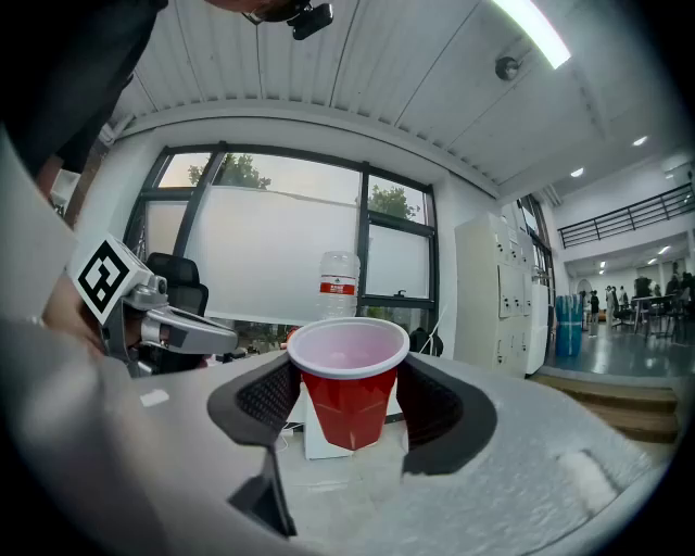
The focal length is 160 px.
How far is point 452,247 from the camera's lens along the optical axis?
4.775 ft

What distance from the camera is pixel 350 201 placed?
1.566 meters

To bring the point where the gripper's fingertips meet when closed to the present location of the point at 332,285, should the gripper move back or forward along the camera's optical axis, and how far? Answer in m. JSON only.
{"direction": "forward", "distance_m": 0.757}

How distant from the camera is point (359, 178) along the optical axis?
1.603 meters

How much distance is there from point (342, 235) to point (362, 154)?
3.043ft

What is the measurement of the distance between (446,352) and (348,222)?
1.530 metres

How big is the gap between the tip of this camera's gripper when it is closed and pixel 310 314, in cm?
133.0

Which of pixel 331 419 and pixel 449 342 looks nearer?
pixel 331 419

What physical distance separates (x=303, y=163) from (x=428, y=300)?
1.933 metres

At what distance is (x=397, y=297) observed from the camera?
1529mm

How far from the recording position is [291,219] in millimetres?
1397

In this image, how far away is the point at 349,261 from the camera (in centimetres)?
90.5

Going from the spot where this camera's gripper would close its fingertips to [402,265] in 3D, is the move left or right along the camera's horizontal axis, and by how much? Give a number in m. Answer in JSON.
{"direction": "right", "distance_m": 0.528}

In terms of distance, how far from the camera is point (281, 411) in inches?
2.57

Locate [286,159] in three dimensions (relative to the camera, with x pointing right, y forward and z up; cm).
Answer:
(-67.3, 145.2, 122.6)

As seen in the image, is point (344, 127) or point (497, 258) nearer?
point (497, 258)

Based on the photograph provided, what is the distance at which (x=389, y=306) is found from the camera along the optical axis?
4.902 feet

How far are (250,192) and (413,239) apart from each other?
170.0 cm

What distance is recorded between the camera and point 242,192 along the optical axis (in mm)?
1302

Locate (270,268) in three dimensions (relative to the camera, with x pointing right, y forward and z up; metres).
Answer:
(-0.673, 1.316, 0.058)

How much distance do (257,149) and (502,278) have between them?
2.570 m

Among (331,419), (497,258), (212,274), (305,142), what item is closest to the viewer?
(331,419)

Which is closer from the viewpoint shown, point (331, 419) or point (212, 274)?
point (331, 419)

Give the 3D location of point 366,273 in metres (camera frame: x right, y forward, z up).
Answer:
(0.147, 1.472, 0.023)

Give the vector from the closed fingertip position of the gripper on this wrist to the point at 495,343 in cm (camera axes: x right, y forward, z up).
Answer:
(107.0, 81.0, -44.5)

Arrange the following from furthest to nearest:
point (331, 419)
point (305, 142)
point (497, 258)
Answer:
point (305, 142), point (497, 258), point (331, 419)

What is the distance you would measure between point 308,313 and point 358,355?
1338mm
